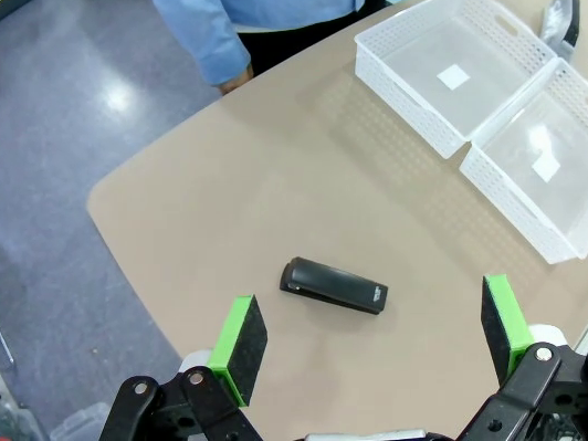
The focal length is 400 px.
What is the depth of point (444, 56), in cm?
64.5
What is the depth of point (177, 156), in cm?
50.3
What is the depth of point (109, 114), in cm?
152.7
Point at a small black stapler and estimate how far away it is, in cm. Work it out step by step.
Location: (306, 277)
Edge pixels: (282, 271), (385, 298)
Apparent size = √((385 - 282)² + (298 - 271)²) = 106 px
Real size ≈ 11.6 cm
Distance = focal length · real size / apparent size = 400 · 11.6 / 106 = 43.8 cm
